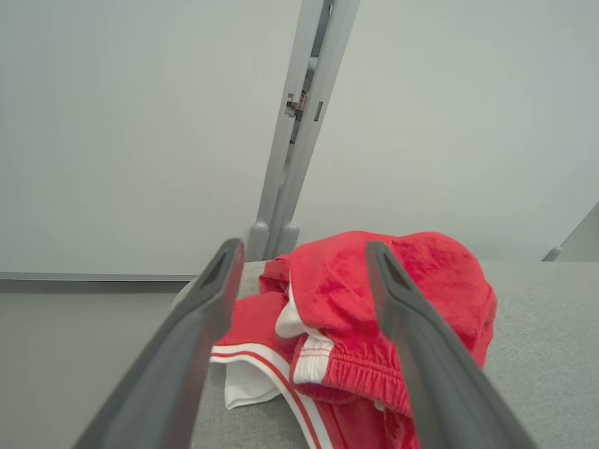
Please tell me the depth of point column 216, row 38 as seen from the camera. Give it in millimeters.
442 mm
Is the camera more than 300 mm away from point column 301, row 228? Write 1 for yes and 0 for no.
1
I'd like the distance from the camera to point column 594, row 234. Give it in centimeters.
204.2 cm
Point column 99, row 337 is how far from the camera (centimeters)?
59.0 cm
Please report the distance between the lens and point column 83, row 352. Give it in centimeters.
55.6 cm
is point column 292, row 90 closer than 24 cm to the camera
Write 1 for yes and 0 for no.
0
